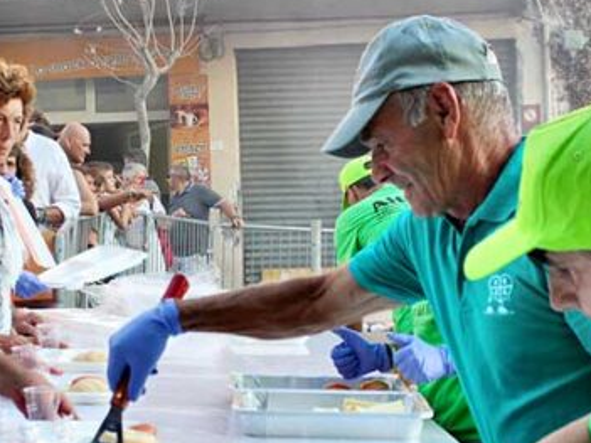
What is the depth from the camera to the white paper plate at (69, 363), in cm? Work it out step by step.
Opposite edges: (40, 362), (107, 360)
Actual size across the view ≈ 25.4 cm
Apparent size = √((107 - 40)² + (362 - 360)²) = 67 px
Focal length ≈ 1250 px
Distance from the camera = focal length × actual size / apparent size = 1250 × 25.4 / 67 = 473.9 cm
